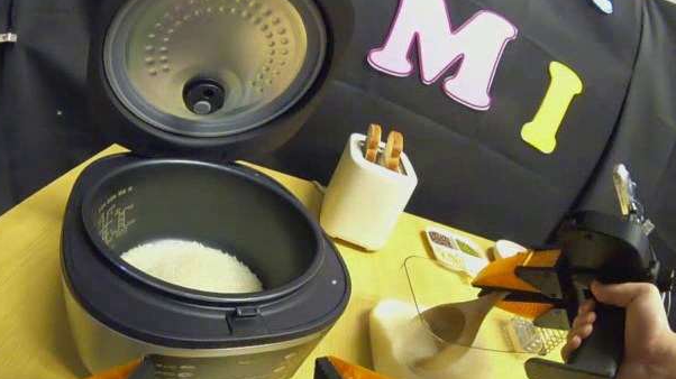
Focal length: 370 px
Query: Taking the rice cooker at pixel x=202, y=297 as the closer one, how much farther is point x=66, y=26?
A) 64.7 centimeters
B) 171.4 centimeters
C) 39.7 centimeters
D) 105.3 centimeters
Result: C) 39.7 centimeters
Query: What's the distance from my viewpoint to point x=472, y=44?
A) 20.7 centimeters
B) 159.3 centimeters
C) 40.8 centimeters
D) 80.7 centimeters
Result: D) 80.7 centimeters
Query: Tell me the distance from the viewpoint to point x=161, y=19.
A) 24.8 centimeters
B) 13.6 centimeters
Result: A) 24.8 centimeters
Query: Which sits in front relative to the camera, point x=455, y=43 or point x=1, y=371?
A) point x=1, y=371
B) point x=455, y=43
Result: A) point x=1, y=371
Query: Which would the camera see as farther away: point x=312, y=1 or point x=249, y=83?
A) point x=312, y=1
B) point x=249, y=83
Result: B) point x=249, y=83
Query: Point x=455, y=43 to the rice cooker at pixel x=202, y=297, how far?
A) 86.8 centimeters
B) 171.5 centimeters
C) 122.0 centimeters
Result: A) 86.8 centimeters
